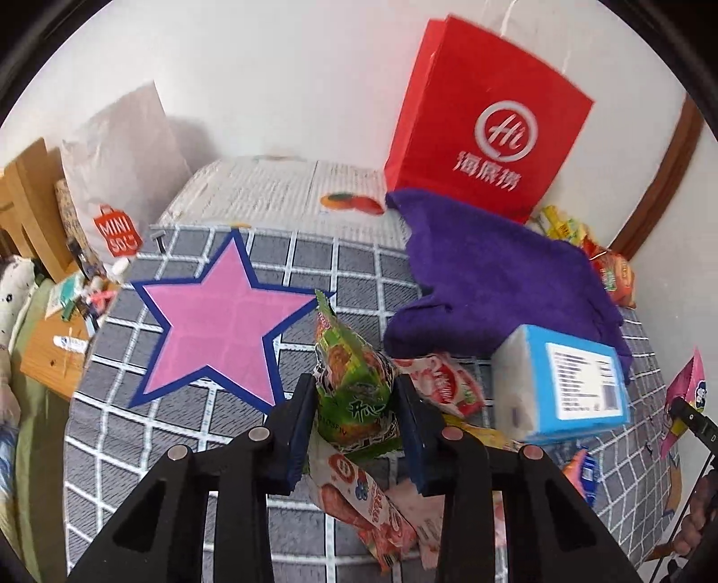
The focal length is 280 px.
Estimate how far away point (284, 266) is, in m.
0.248
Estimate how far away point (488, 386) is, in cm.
21.6
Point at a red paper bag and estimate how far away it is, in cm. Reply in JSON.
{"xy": [489, 124], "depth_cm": 24.1}
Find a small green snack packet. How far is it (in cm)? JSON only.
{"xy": [355, 377], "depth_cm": 9.5}
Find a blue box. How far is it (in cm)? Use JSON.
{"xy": [559, 387], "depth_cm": 15.8}
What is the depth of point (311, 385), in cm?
10.3
